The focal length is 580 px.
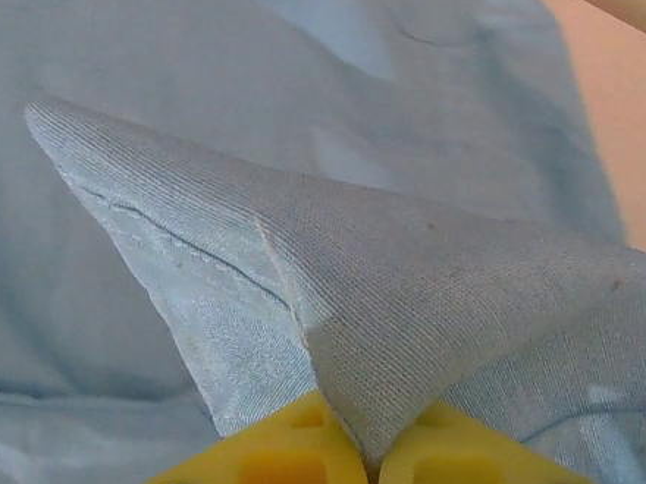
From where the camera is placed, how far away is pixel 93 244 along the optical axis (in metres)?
0.281

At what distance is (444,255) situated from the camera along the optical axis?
9.6 centimetres

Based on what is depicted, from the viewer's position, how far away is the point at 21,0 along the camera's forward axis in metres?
0.303

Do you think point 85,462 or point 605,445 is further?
point 85,462

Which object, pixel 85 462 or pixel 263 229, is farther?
pixel 85 462

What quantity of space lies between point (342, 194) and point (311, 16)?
0.257 meters

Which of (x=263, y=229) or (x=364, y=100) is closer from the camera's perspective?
(x=263, y=229)

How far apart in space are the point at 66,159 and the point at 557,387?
0.109 meters

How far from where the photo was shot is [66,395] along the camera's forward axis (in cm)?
26.5

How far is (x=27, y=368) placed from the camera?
0.868ft

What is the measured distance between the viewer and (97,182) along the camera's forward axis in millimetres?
104

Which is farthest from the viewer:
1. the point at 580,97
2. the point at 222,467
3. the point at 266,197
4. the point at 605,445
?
the point at 580,97

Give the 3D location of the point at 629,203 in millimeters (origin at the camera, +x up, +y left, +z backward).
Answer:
(24, -187, -338)

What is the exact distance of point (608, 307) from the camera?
0.399 ft

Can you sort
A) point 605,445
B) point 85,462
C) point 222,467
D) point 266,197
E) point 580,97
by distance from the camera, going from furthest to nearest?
point 580,97, point 85,462, point 605,445, point 266,197, point 222,467

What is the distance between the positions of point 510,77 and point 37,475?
1.052ft

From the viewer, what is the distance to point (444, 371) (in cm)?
8.2

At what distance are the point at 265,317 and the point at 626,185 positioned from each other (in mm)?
306

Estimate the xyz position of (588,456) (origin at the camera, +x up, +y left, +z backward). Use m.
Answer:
(-0.052, -0.064, -0.137)

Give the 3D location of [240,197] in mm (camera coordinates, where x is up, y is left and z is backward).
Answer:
(7, 13, -95)

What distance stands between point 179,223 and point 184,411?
19.0 centimetres

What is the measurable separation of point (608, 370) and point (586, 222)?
0.226 meters

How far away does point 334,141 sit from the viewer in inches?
12.36
